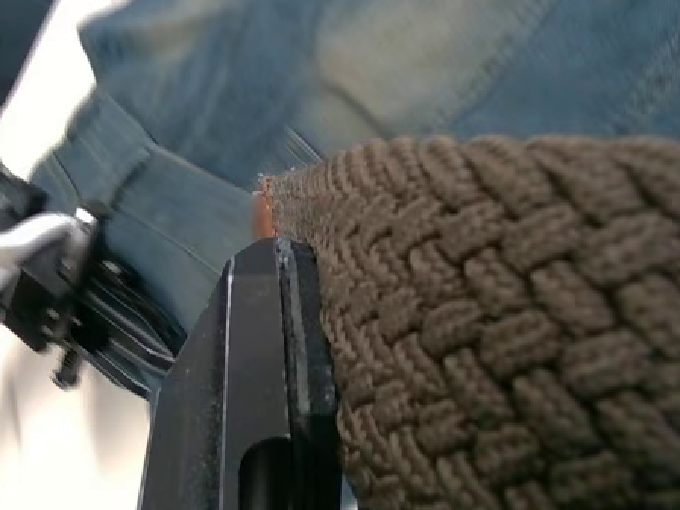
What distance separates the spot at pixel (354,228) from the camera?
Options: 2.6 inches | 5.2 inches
2.6 inches
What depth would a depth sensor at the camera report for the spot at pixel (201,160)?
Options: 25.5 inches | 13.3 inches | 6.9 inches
13.3 inches
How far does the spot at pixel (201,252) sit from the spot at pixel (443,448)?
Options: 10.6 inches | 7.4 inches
10.6 inches
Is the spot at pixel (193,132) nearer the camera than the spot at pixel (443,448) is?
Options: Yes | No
No
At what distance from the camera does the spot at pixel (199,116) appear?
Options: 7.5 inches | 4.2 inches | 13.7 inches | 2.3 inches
13.7 inches
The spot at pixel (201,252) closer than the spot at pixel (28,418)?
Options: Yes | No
Yes
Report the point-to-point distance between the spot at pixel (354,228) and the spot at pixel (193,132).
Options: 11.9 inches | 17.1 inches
11.9 inches
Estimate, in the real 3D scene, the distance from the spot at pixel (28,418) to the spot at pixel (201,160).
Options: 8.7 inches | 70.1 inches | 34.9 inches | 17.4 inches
8.7 inches
